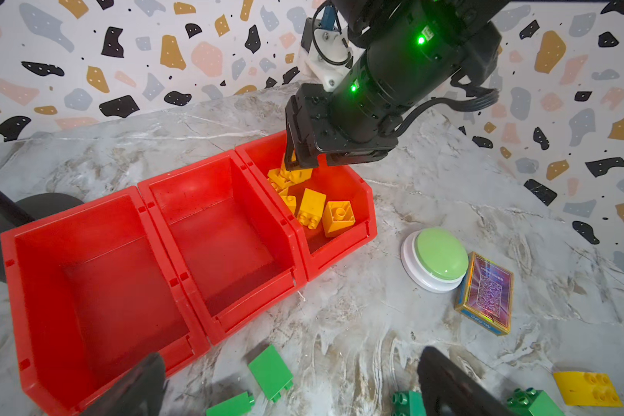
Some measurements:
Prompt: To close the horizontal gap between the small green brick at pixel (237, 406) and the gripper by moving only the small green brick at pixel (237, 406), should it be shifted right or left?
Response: right

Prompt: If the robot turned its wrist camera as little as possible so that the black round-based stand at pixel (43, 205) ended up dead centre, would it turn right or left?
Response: left

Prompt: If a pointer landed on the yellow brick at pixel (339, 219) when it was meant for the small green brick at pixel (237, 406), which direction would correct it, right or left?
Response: left

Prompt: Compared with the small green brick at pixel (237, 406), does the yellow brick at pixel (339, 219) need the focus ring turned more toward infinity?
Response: yes

